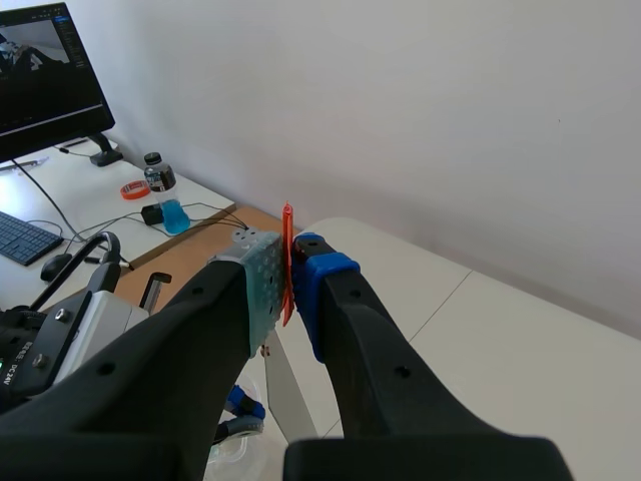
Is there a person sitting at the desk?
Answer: No, nobody is there.
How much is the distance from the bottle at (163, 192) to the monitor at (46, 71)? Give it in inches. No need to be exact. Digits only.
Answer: 22
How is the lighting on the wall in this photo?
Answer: The wall is softly and fairly evenly lit, with no harsh shadows.
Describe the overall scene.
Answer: A dark two-fingered gripper with blue and teal tips reaches over a pale table beside a plain, light-coloured wall, with a thin orange-red item between its tips. To the left is a white desk with computer equipment, cables, a roll of tape and a bottle of blue liquid. Part of some robot hardware is visible at the left edge.
